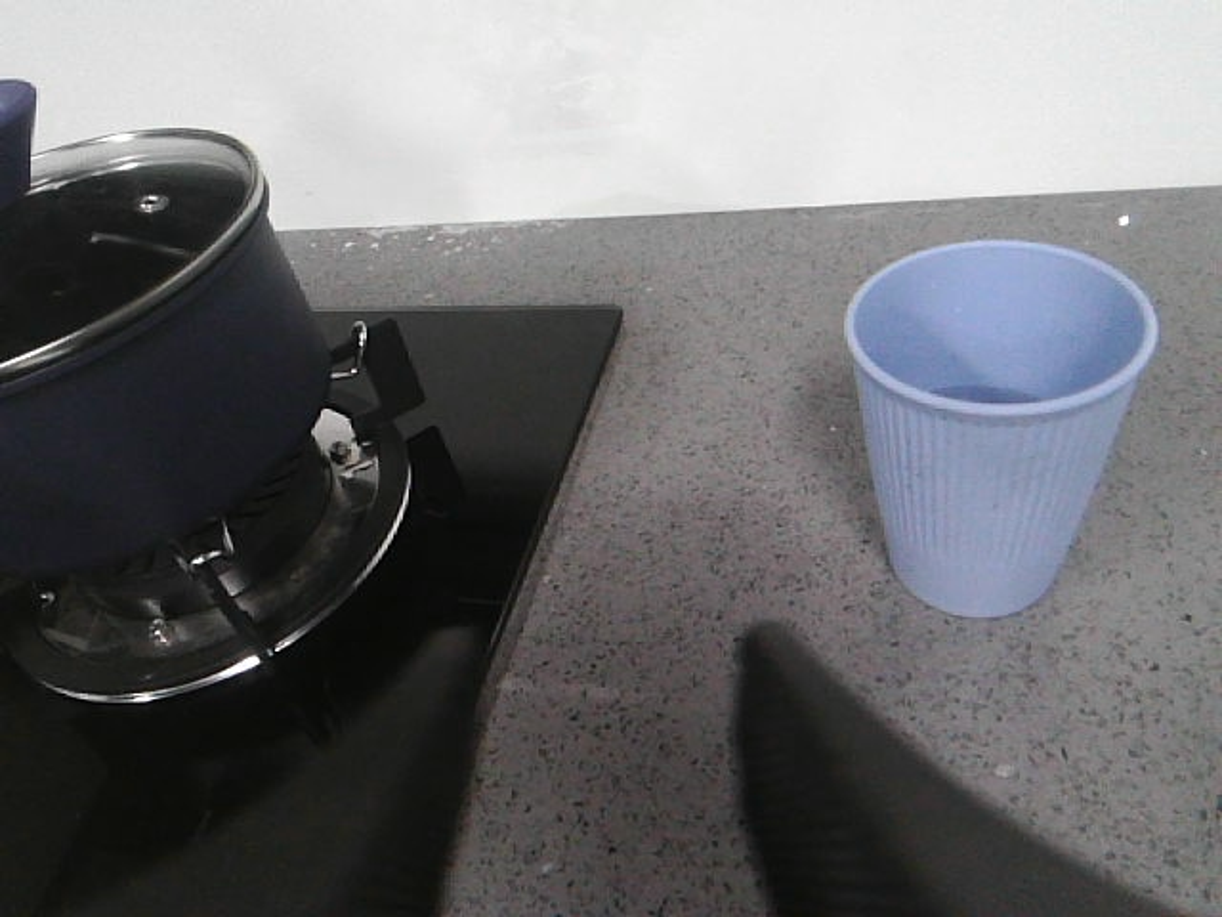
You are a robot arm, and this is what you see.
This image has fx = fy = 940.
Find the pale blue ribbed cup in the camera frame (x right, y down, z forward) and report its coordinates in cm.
13.2, -2.7, 31.4
